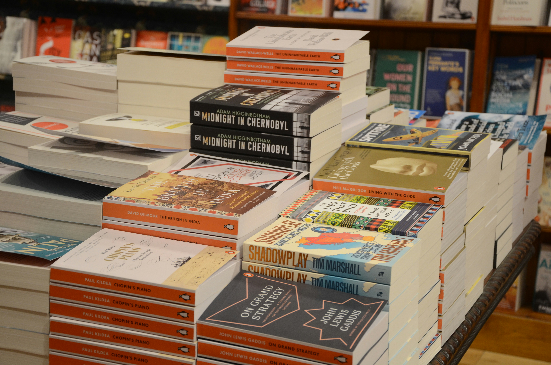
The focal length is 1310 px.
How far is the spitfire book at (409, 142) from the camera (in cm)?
202.0
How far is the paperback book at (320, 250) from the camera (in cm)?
173.6
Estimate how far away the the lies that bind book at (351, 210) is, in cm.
184.7
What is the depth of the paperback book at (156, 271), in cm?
172.5
